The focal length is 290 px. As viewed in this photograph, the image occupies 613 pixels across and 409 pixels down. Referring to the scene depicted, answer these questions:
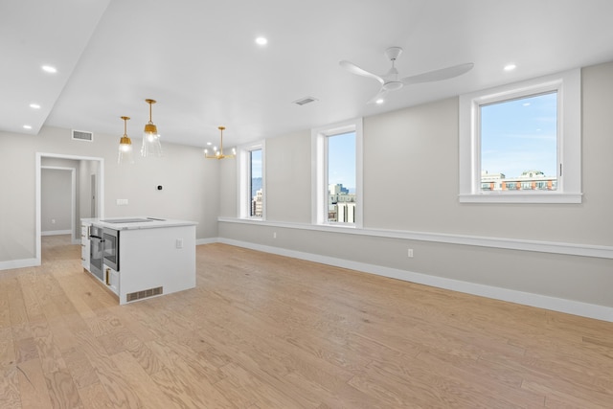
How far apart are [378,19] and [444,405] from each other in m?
2.79

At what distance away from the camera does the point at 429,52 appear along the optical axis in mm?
2795

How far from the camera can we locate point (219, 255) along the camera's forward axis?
6355 mm

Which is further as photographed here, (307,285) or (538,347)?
(307,285)

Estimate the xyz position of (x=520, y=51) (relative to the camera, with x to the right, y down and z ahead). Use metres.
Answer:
(2.09, -1.50, 2.81)

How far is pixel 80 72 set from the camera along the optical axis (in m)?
3.23

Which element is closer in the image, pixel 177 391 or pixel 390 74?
pixel 177 391

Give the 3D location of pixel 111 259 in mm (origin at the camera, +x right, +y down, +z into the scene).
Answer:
(-2474, 693, 3650)

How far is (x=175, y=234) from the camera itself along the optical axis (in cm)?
388

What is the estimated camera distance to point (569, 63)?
10.0 feet

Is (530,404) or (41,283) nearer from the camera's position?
(530,404)

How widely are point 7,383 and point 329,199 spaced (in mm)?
4871

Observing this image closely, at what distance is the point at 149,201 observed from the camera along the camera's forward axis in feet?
22.6

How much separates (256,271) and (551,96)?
189 inches

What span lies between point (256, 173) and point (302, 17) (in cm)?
547

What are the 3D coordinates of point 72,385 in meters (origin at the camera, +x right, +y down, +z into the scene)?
(-1.59, 1.23, 1.95)

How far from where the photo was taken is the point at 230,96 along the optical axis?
403 cm

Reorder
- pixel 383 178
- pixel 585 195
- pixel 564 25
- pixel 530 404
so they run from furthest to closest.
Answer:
pixel 383 178, pixel 585 195, pixel 564 25, pixel 530 404

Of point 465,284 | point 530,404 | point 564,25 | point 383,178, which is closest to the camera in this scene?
point 530,404

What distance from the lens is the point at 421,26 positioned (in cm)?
239

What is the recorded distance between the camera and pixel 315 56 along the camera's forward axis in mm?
2922

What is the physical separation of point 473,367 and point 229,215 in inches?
266

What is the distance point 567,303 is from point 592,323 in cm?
28
